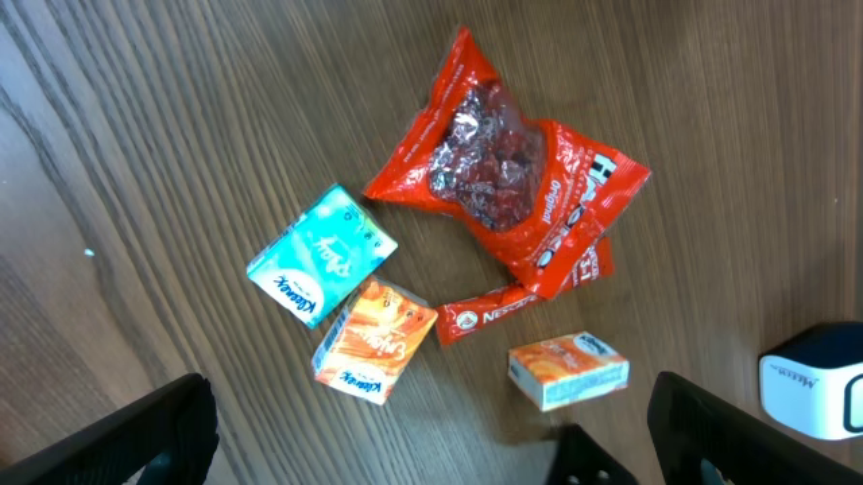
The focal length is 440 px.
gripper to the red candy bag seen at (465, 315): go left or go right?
right
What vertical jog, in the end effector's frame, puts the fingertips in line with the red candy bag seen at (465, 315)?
11.5cm down
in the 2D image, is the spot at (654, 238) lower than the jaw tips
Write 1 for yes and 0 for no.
0
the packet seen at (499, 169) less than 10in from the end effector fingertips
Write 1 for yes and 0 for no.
1
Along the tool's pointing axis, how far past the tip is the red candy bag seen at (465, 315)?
19.1cm
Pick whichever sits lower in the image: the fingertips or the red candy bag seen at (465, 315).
the fingertips
